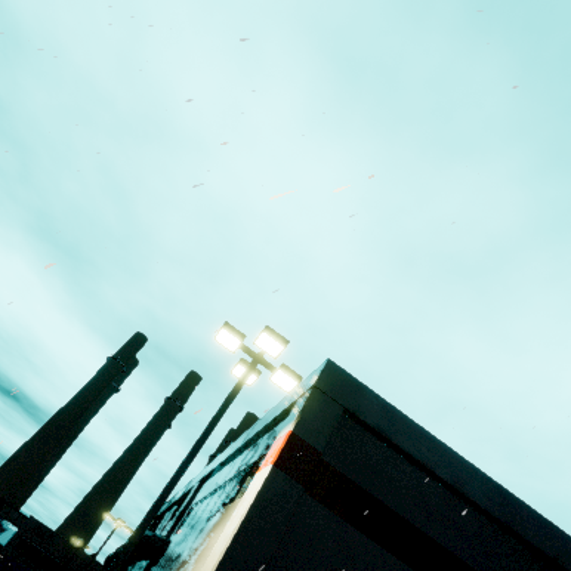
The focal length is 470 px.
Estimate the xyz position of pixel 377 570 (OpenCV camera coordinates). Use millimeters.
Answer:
(2133, 6549, 10059)

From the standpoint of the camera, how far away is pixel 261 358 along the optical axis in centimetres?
1199

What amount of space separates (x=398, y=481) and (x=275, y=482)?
353 cm

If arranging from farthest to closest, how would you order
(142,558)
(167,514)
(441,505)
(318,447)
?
(167,514)
(142,558)
(441,505)
(318,447)

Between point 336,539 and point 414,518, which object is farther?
point 414,518

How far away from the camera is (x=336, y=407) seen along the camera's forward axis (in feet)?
38.9

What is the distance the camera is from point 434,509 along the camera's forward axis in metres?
11.6

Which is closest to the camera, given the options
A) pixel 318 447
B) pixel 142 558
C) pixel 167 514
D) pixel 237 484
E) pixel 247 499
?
pixel 247 499

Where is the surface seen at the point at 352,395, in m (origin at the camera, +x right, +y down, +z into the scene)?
(1.77, 2.98, 12.22)

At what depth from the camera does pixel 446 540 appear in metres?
11.2

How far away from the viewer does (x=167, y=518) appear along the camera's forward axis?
23.6m

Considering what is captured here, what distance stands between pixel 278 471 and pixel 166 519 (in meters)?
17.2

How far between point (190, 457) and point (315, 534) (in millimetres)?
3330

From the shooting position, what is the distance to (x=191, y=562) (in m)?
11.5

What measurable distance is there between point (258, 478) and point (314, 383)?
282 centimetres

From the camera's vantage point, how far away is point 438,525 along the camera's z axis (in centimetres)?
1136

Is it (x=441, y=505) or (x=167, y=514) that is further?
(x=167, y=514)

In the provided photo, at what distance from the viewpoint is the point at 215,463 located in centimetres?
1900

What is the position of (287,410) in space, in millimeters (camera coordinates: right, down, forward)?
(69, 3678, 13218)

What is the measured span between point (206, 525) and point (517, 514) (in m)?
8.68

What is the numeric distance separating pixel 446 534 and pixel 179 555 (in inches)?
316

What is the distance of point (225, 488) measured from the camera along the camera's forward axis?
15202 millimetres

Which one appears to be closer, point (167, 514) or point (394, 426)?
point (394, 426)
